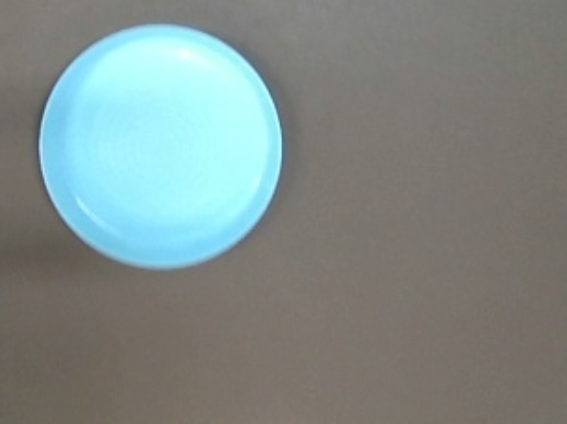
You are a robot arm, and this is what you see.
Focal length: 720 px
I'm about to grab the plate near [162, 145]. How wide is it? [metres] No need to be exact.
0.18 m
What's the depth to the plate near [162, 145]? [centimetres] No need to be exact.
56 cm
